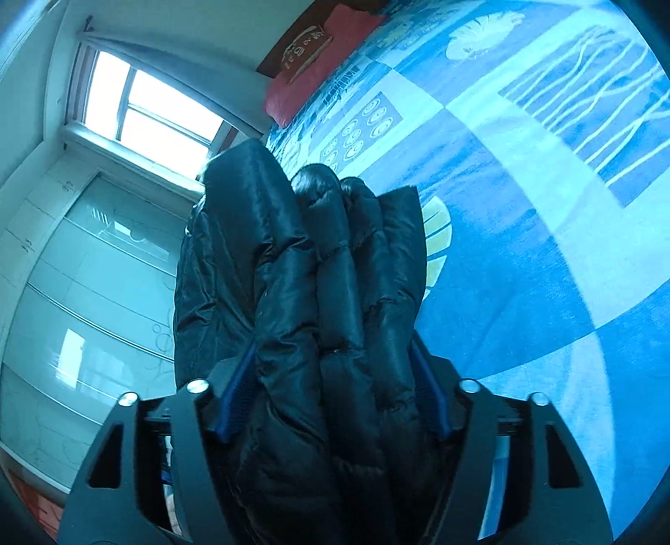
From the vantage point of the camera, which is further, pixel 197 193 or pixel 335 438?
pixel 197 193

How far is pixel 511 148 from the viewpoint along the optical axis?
117 millimetres

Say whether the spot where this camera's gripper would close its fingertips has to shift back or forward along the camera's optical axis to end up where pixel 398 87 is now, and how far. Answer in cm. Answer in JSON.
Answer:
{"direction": "forward", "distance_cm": 15.0}

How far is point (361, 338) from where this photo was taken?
9.1 centimetres

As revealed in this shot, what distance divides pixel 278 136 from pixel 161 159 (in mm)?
1501

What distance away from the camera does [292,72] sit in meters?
1.002

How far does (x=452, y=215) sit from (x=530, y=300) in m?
0.075

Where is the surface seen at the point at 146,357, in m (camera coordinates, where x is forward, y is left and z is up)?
(1.513, 1.462, -0.669)

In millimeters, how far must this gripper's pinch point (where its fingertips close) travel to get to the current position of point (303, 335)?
42

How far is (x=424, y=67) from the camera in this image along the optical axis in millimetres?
244

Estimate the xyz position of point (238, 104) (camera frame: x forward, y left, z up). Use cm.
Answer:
(135.4, 63.7, 109.3)

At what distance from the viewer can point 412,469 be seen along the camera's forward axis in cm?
6.7

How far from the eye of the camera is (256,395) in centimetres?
8.4

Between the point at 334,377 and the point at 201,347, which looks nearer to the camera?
the point at 334,377

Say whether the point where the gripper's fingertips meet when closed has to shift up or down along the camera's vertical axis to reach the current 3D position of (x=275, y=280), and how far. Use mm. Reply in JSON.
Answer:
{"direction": "up", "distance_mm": 33}

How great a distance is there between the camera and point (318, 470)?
6.7 cm

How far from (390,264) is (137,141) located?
2642 mm

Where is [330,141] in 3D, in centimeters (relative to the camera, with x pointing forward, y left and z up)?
(40.0, 0.9, 22.1)

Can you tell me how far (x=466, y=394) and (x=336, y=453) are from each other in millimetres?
49

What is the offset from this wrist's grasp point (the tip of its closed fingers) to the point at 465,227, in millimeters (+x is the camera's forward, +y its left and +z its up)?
(4, -73, 61)

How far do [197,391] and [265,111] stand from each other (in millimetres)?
1787

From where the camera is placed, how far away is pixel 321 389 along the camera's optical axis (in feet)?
0.281

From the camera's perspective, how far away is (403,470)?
0.223ft

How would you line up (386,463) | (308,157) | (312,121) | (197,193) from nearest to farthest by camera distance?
(386,463) → (308,157) → (312,121) → (197,193)

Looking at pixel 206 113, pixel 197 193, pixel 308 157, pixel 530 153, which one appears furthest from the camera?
pixel 197 193

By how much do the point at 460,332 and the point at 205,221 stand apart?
143 millimetres

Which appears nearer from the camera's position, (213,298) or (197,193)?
(213,298)
